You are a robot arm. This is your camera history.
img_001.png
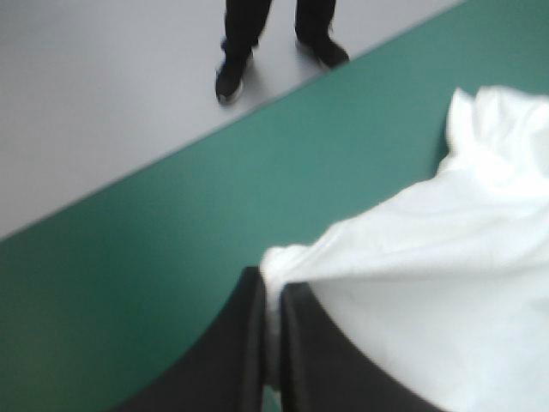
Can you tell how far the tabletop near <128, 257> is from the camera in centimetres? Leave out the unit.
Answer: 53.7
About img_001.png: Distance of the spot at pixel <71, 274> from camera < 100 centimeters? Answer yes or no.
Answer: Yes.
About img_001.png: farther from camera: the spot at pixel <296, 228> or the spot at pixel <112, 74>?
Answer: spot at pixel <112, 74>
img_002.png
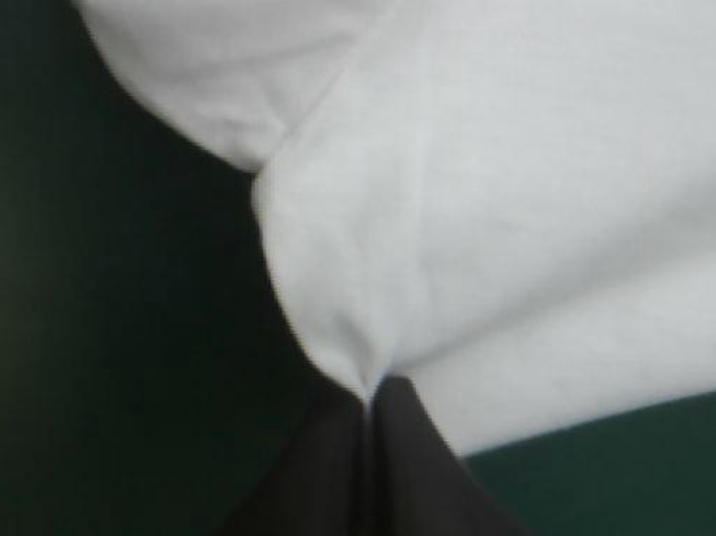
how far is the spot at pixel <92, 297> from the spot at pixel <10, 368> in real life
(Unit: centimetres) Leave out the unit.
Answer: 2.3
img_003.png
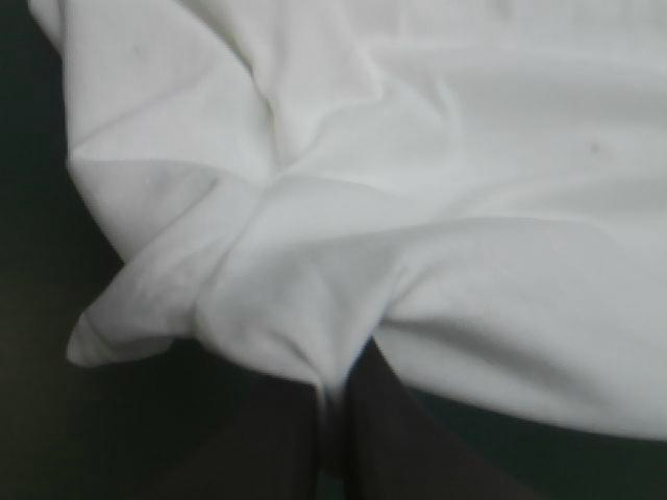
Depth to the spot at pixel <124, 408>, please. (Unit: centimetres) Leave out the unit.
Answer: 22.7
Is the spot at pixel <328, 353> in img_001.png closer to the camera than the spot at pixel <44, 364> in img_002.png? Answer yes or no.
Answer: Yes.
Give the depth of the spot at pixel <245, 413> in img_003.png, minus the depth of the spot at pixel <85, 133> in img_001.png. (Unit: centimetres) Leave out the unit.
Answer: -114.2
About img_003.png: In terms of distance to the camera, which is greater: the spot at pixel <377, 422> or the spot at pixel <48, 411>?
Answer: spot at pixel <48, 411>
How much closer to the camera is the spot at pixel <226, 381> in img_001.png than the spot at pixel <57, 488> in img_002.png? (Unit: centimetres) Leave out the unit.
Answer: 9.2
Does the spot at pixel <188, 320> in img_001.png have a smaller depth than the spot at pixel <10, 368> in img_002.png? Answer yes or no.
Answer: No.
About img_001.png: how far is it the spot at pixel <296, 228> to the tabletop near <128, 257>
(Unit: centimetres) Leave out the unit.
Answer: 21.5
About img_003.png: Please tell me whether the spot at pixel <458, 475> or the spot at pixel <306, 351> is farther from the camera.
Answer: spot at pixel <306, 351>
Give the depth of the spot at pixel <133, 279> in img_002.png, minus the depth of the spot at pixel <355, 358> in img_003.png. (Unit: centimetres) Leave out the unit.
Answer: 5.5
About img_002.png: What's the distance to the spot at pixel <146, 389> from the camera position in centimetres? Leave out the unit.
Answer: 15.7
